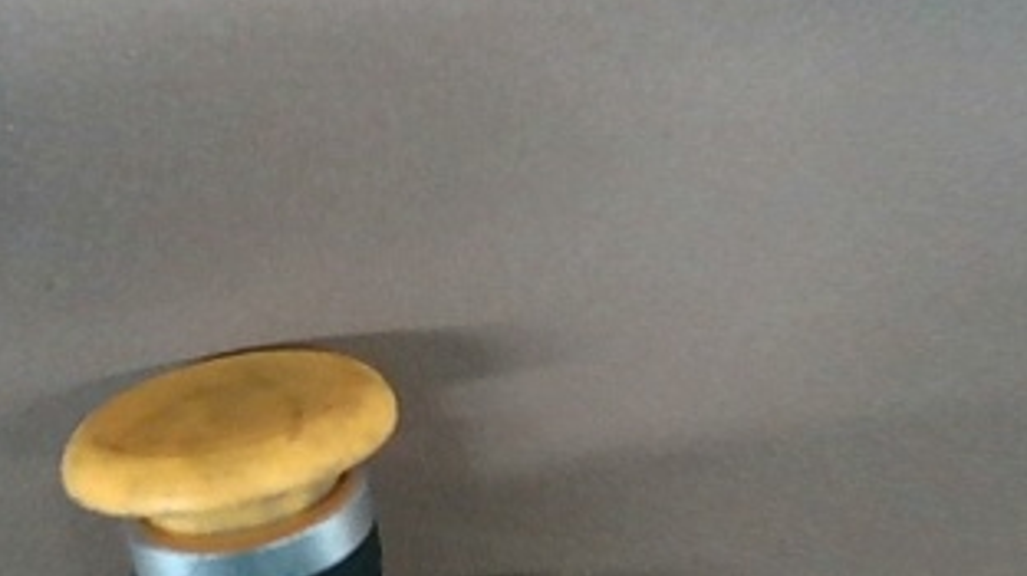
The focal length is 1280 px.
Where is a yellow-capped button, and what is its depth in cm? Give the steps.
Location: (232, 442)
Endpoints: (63, 477), (396, 411)
Apparent size = sqrt((396 - 63)^2 + (477 - 411)^2) = 339 px
Actual size: about 3.7 cm
Depth = focal length * actual size / apparent size = 1280 * 3.7 / 339 = 14.0 cm
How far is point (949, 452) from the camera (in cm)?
16.7
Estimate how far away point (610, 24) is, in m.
0.155
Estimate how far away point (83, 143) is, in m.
0.159
